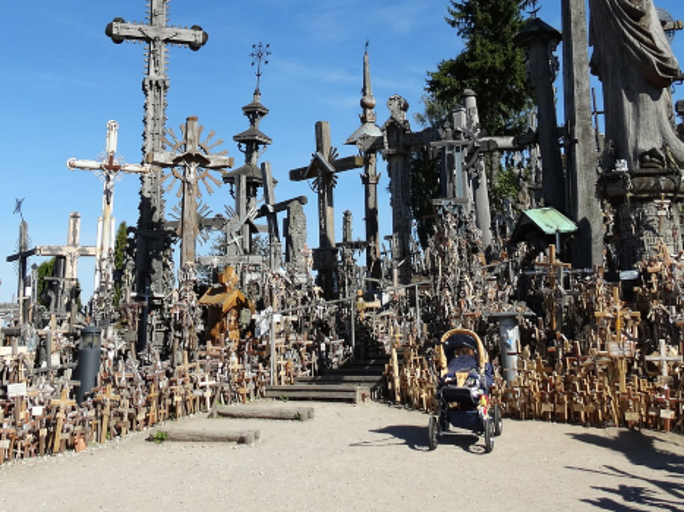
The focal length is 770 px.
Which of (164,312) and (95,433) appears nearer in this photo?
(95,433)

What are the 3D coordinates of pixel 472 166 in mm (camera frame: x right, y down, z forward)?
(2968, -2050, 17557)

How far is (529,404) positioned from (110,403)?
6.35m

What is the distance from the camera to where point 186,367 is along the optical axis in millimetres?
12970

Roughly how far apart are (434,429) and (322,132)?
1233cm

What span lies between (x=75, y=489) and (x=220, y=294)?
7.36m

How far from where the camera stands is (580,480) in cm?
848

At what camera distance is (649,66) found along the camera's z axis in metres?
15.9

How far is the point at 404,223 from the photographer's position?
19.0m

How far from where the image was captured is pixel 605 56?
55.0 feet

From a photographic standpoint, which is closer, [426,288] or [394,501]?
[394,501]

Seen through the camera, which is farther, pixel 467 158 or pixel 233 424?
pixel 467 158

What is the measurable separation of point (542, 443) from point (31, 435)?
22.0 feet

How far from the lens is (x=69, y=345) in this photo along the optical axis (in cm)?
1207

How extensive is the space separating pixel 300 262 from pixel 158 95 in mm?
6896

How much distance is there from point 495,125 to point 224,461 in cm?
2054

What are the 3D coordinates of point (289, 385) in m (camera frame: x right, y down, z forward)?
(-1.02, 2.51, 14.88)

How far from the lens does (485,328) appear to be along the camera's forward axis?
13334 millimetres

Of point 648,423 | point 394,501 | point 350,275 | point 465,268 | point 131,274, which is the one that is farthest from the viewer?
point 131,274

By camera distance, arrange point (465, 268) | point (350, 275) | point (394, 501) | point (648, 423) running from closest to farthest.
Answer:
point (394, 501) → point (648, 423) → point (465, 268) → point (350, 275)

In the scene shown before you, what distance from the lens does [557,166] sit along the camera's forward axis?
1864 centimetres

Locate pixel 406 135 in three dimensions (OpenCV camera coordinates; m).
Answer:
(1.61, -3.01, 19.20)

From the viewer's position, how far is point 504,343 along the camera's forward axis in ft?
37.1
